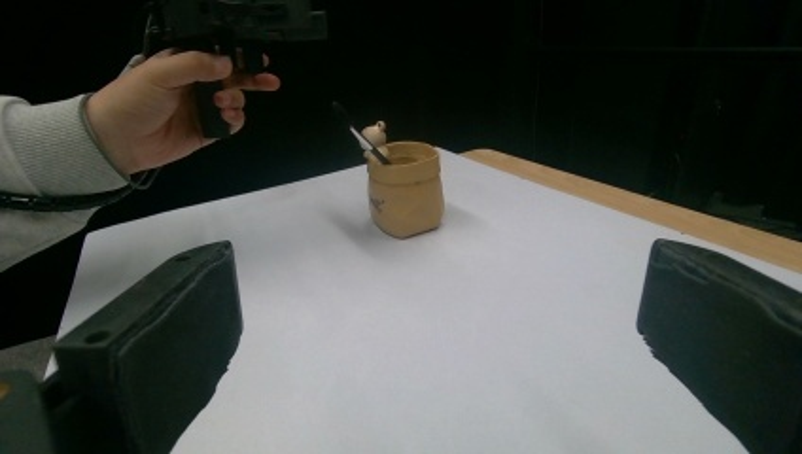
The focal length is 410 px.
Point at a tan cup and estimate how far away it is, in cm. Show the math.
Position in the image: (405, 184)
Edges: (368, 191), (440, 187)
Size in the image = sqrt((440 - 368)^2 + (191 - 187)^2) = 72 px
Real size ≈ 7.1 cm
Distance = focal length * real size / size in the image = 410 * 7.1 / 72 = 40.4 cm
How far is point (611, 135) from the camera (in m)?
1.417
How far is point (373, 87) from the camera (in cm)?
118.1
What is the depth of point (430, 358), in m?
0.264
